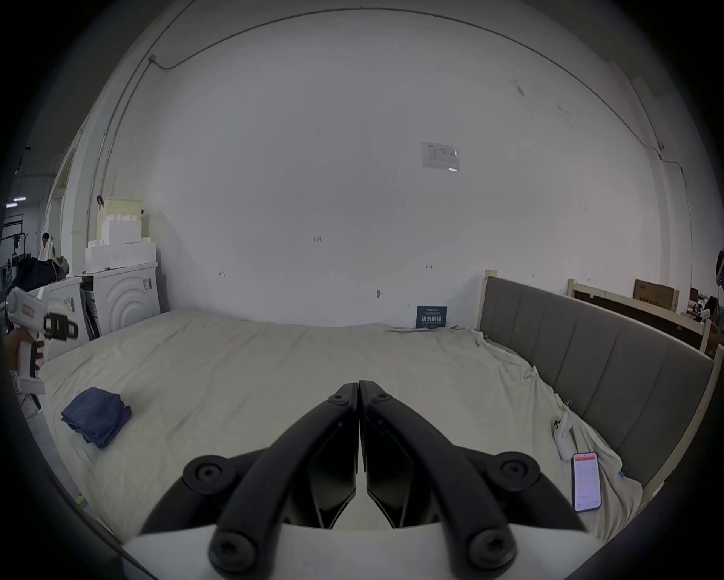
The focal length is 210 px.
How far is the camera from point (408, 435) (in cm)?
6.0

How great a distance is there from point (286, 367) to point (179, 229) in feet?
4.39

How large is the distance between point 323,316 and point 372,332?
30.5 cm

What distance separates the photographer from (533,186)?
0.98m

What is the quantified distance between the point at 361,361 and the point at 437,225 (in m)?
0.80

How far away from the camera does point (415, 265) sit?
44.03 inches

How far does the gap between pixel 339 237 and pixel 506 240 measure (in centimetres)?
97.6

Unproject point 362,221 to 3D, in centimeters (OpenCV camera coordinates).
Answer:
(0.2, -36.2, 108.7)

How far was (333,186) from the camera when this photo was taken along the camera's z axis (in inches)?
41.60

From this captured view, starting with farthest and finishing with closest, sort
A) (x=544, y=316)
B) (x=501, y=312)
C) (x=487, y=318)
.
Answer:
(x=487, y=318)
(x=501, y=312)
(x=544, y=316)

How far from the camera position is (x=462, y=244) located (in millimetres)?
1085

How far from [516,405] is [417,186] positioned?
107.0 cm

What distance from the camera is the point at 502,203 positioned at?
1.02m

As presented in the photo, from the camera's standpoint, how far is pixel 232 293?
1.19 metres

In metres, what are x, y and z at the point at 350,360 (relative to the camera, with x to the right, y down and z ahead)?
(-0.044, 0.255, 0.753)

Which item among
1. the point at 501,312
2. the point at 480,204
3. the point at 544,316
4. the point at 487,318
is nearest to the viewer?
the point at 544,316

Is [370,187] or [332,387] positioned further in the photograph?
[370,187]

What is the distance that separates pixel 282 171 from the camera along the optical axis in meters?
1.05

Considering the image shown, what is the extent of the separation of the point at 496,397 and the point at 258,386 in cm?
69.9

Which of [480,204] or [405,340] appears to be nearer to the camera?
[405,340]

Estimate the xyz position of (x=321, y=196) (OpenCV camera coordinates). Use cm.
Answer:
(-22.3, -50.3, 107.0)

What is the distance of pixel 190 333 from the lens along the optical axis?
2.695 feet

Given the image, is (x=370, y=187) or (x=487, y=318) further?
(x=370, y=187)
